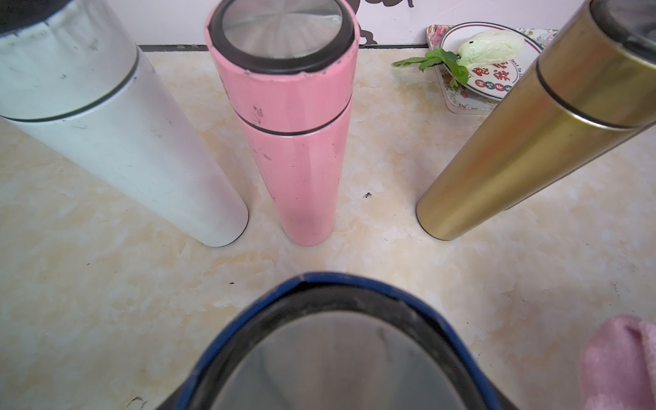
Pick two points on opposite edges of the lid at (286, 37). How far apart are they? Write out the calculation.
Real span: about 5.4 cm
Endpoints: (210, 37), (354, 37)
Span in the image = 354 - 210 = 144 px
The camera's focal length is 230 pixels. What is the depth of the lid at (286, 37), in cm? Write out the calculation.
Depth = focal length * real span / span in the image = 230 * 5.4 / 144 = 8.6 cm
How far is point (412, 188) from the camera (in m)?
0.32
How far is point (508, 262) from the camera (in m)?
0.28
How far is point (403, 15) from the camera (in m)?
0.44
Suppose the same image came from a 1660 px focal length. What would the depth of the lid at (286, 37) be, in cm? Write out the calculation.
Depth = focal length * real span / span in the image = 1660 * 5.4 / 144 = 62.2 cm
